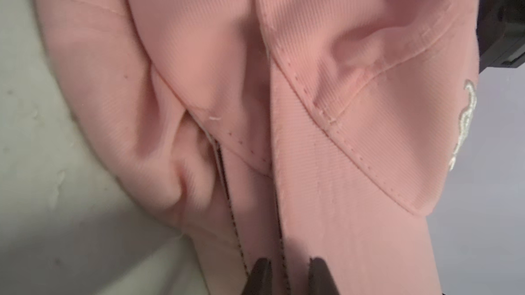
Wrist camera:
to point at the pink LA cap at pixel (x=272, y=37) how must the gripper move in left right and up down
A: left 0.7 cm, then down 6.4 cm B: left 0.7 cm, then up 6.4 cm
B
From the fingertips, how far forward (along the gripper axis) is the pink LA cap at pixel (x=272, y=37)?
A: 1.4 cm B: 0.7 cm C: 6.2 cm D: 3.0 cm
D
